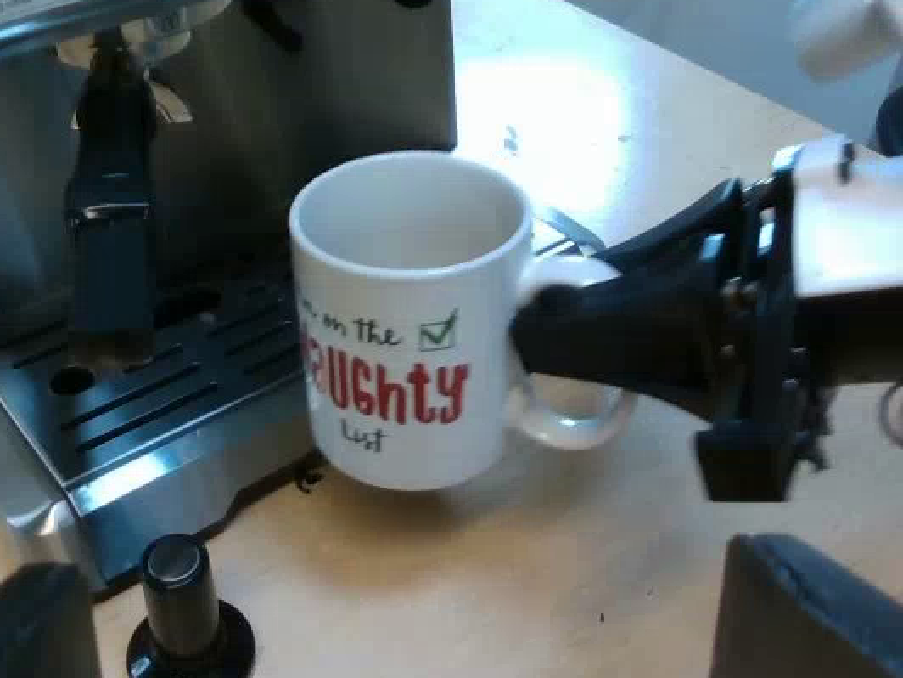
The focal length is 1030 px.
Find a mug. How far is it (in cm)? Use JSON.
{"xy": [391, 291], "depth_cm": 31.6}
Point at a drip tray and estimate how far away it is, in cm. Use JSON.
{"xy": [226, 333], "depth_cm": 47.2}
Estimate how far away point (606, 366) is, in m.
0.320
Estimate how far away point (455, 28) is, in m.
0.831
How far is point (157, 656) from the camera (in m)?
0.395
